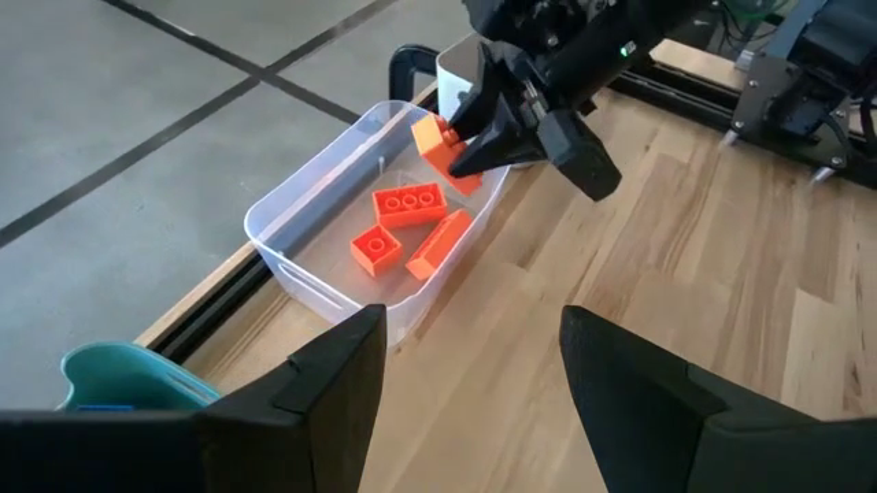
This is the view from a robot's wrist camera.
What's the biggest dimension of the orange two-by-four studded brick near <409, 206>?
Around 6.7 cm, longest side.

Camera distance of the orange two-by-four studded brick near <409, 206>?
Roughly 40.9 cm.

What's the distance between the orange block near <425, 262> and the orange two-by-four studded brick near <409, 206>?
Looks like 6.5 cm.

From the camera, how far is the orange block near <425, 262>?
It's roughly 37.2 cm from the lens.

